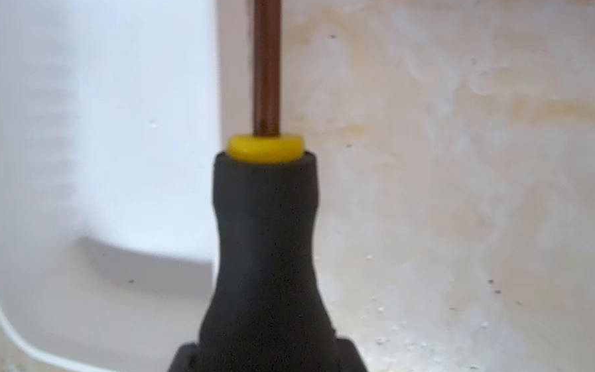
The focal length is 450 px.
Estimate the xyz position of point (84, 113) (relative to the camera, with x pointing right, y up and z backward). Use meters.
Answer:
(-0.149, 0.048, -0.294)

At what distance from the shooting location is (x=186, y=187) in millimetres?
277

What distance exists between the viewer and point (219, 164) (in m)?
0.08

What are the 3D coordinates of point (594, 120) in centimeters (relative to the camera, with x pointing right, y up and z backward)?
(12.9, 2.9, -20.8)

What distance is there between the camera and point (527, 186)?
0.22 metres

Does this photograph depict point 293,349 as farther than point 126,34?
No

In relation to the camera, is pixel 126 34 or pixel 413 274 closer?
pixel 413 274

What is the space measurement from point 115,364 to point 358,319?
133mm

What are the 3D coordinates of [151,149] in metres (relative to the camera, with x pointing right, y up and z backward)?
(-0.096, 0.023, -0.281)

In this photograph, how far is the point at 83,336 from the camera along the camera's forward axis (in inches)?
10.46

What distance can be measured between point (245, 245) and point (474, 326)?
0.635ft

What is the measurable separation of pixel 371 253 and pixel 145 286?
0.15 m

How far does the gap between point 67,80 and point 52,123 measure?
0.03 metres

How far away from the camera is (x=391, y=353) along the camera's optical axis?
0.834 ft

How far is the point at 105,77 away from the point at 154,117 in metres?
0.05

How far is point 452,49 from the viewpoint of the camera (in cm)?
21.9

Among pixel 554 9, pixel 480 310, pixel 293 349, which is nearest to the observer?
pixel 293 349

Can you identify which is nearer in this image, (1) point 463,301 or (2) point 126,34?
(1) point 463,301

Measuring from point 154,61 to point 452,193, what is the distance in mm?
189

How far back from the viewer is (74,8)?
0.28m

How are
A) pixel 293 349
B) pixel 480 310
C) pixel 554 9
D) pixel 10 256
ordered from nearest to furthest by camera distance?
pixel 293 349 → pixel 554 9 → pixel 480 310 → pixel 10 256

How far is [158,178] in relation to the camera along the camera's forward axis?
28.3 cm

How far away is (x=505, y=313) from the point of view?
0.765ft
